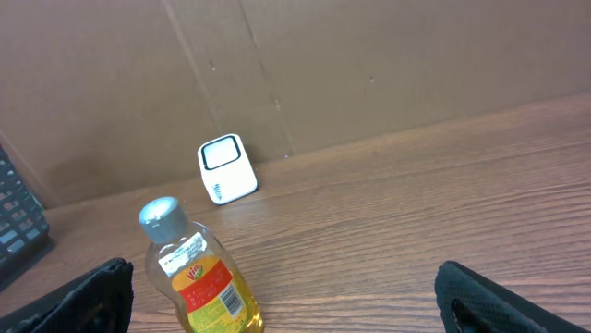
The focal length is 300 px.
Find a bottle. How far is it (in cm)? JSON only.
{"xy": [191, 269], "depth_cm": 22.6}
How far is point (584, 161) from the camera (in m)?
0.36
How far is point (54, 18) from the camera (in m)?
0.61
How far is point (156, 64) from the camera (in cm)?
61.7
